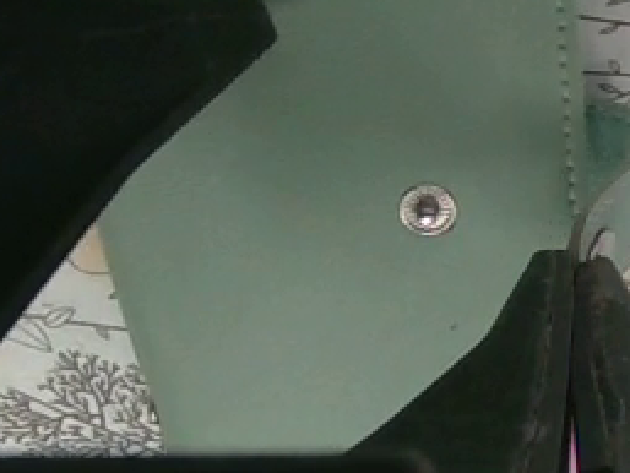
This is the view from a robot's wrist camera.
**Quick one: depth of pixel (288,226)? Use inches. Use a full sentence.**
The picture puts pixel (288,226) at a depth of 7.1 inches.

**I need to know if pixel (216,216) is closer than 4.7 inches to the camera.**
Nope

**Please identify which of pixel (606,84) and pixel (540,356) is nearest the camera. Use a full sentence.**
Of pixel (606,84) and pixel (540,356), nearest the camera position is pixel (540,356).

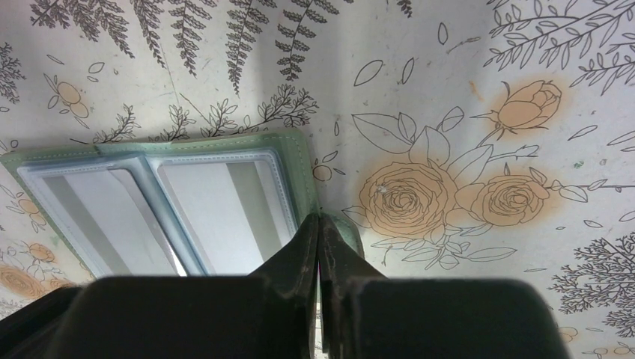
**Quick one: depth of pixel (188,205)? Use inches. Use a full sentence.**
The picture puts pixel (188,205) at a depth of 6.0 inches.

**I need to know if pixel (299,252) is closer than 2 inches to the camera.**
Nope

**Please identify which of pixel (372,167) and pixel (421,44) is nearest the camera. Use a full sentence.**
Of pixel (372,167) and pixel (421,44), nearest the camera position is pixel (421,44).

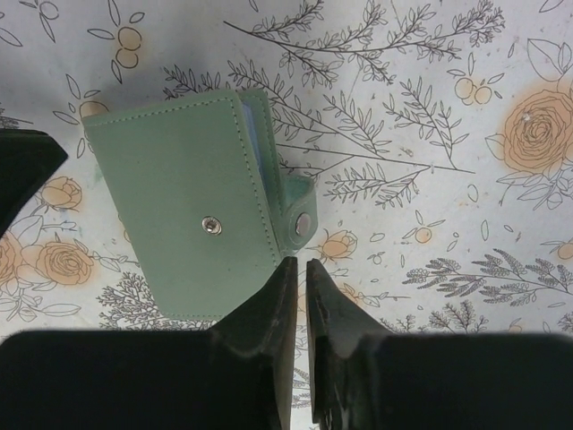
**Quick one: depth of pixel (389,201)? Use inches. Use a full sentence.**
The picture puts pixel (389,201) at a depth of 7.8 inches.

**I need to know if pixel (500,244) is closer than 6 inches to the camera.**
Nope

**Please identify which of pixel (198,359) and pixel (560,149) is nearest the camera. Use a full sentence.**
Of pixel (198,359) and pixel (560,149), nearest the camera position is pixel (198,359).

